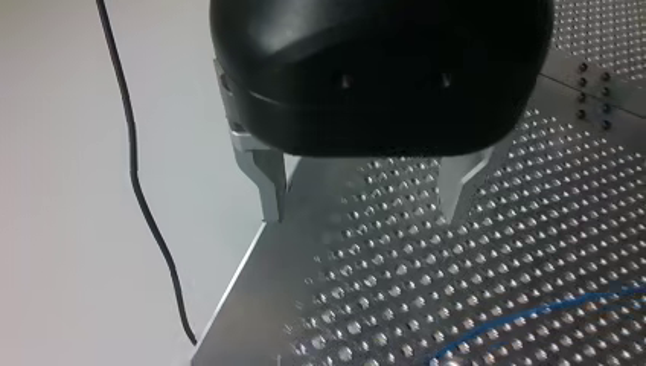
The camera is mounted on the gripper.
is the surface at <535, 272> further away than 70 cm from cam No
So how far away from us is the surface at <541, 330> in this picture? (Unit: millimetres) 364 mm
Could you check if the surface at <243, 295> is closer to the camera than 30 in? Yes
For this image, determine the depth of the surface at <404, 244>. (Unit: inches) 14.9 in
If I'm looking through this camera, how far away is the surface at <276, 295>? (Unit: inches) 13.1 in
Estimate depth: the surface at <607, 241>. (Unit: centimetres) 42.7 cm
